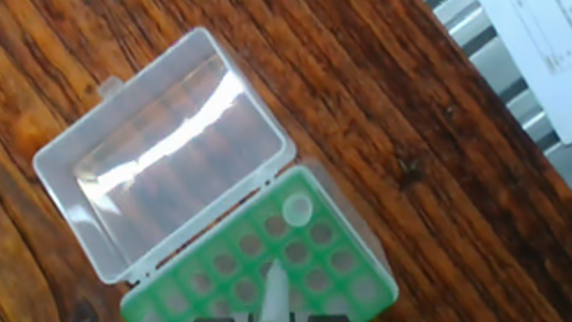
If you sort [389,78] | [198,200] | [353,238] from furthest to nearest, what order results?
[389,78] → [198,200] → [353,238]

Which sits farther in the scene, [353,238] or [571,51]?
[571,51]

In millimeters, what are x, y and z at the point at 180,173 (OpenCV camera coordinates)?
(-66, 8, 510)

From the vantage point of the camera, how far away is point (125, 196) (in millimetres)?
508

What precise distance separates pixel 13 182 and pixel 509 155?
1.125 feet

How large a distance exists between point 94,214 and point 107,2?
0.158m

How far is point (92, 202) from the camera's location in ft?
1.624

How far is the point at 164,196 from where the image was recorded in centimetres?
51.1

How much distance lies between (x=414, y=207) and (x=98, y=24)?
252 mm

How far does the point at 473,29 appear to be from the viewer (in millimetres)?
538

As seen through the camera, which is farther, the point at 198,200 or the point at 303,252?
the point at 198,200

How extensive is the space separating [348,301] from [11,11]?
317 mm

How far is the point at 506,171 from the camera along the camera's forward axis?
1.786 feet

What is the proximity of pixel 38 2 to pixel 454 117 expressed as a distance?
11.70 inches

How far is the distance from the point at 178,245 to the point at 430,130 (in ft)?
0.643

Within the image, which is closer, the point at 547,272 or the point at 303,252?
the point at 303,252

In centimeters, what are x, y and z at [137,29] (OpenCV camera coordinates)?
(-10.3, -9.1, 55.7)

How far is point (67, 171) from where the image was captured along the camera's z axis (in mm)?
487

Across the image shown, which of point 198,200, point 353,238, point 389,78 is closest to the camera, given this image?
point 353,238

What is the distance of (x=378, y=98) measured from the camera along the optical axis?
0.547 metres

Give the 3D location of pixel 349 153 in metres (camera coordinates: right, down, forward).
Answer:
(0.043, -0.005, 0.552)

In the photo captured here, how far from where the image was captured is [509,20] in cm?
53.3

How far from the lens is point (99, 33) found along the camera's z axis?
56.0cm
